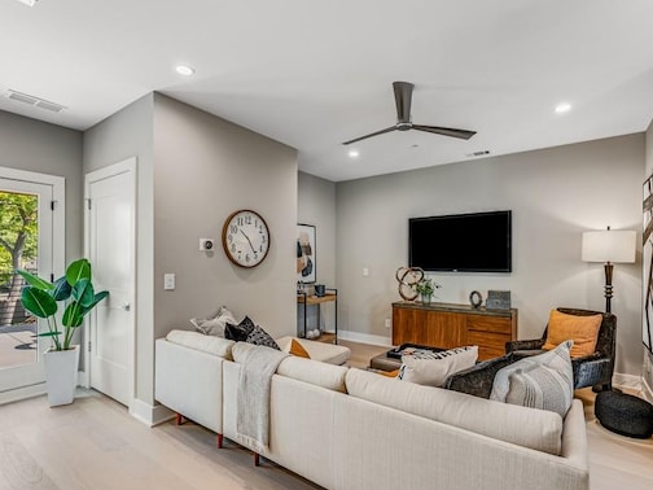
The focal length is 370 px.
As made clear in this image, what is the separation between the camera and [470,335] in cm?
443

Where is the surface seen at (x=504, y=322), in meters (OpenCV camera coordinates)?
(2.08, 0.91, 4.24)

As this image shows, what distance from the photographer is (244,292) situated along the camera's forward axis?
377cm

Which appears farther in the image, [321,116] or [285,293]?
[285,293]

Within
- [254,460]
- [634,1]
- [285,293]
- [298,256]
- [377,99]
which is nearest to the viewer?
[634,1]

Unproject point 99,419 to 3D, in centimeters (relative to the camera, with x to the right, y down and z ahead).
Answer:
(-188, 145, 302)

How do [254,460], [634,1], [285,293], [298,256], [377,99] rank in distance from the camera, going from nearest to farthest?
[634,1] → [254,460] → [377,99] → [285,293] → [298,256]

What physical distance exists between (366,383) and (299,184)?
409 cm

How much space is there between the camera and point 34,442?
262 centimetres

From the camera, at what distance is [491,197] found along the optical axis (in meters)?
4.83

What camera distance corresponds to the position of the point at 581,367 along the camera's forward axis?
310 cm

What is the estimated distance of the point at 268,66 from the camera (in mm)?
2660

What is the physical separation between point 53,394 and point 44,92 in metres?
2.58

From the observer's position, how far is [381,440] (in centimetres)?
168

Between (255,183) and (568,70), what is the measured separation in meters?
2.85

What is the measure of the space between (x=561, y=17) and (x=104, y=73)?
3019mm

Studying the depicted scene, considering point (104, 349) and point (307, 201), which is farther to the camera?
point (307, 201)

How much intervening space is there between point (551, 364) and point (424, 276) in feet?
11.6

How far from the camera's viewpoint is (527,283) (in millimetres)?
4543

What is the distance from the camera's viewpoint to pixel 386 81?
2.81 meters

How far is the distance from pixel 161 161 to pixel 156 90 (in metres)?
0.57

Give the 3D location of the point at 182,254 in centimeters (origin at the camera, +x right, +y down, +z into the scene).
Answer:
(-126, 9, 321)

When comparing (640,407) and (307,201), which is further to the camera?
(307,201)
